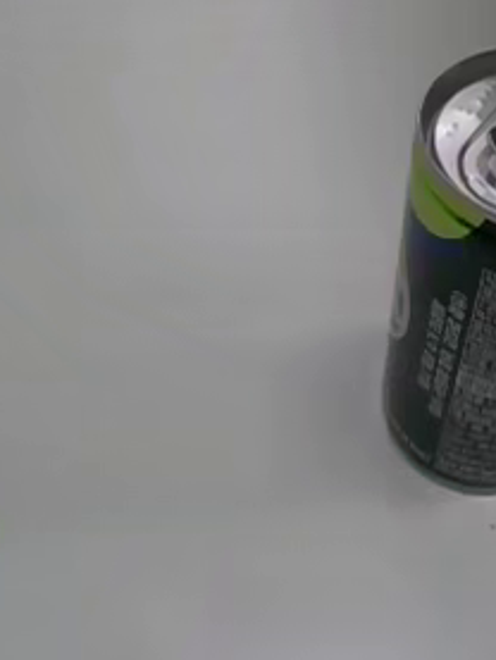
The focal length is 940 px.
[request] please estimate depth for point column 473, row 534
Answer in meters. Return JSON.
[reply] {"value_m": 0.236}
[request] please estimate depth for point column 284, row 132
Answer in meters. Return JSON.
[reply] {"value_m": 0.322}
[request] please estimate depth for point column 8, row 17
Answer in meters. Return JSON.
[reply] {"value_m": 0.367}
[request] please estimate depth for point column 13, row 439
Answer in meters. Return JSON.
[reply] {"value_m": 0.261}
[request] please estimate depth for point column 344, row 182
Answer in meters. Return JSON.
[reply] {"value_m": 0.307}
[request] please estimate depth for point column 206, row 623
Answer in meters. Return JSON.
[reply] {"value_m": 0.229}
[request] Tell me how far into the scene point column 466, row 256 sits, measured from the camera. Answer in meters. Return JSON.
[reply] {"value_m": 0.178}
